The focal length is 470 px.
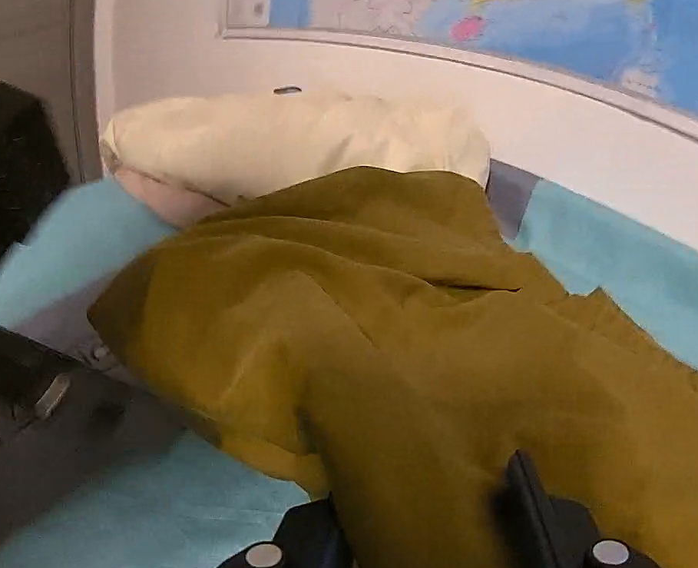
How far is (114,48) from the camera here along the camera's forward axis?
1.210 meters

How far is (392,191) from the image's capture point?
313mm

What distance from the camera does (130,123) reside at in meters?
0.500

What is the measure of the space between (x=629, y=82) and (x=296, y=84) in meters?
0.478

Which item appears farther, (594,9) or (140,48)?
(140,48)

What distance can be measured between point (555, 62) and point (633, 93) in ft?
0.268

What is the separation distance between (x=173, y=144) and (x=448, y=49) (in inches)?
12.30

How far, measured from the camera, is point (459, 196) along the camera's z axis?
0.325m

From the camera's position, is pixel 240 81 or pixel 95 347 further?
pixel 240 81

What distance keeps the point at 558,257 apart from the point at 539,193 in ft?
0.230

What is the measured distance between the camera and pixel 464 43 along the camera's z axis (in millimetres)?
449

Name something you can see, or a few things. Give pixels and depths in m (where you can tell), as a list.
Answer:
- pale turquoise bed sheet (646, 267): 0.358 m
- large mustard-yellow woven garment (431, 343)
- cream pillow (309, 136)

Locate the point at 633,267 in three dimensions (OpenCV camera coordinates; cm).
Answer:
(25.0, -2.1, 36.5)

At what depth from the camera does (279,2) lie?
0.635 meters

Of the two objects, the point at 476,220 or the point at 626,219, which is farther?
the point at 626,219

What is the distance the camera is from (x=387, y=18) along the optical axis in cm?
50.9

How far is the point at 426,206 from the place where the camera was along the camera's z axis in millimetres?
315

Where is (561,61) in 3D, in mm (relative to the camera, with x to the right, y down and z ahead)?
(187, -219, 378)
